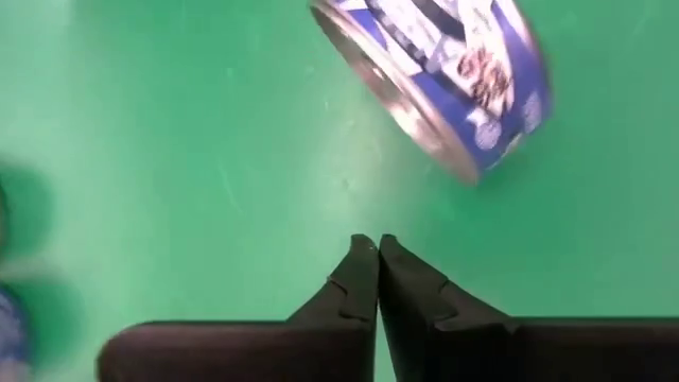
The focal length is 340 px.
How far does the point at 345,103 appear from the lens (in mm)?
176

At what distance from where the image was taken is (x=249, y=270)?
0.19 metres

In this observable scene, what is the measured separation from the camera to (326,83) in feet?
0.58

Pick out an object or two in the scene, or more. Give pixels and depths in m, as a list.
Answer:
- blue-labelled can (435, 74): 0.094 m

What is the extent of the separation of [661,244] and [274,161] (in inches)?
7.07

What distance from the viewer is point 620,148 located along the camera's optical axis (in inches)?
5.64

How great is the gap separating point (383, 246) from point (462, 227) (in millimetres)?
80

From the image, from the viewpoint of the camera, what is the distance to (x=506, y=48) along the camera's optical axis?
0.09 metres

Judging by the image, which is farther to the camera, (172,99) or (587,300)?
(172,99)

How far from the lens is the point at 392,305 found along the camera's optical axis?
0.269ft

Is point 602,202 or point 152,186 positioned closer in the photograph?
point 602,202

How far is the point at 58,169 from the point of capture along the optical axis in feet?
0.76

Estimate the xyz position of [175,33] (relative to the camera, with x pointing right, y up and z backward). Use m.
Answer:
(-0.100, 0.096, -0.203)

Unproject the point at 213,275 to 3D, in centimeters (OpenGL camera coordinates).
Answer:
(-7.6, -4.7, -20.0)

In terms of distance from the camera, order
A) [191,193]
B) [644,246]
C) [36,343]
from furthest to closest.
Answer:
[36,343] > [191,193] > [644,246]

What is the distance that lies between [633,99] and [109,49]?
28.6cm

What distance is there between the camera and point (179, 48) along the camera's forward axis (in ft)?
0.66

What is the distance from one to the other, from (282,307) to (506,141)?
5.56 inches
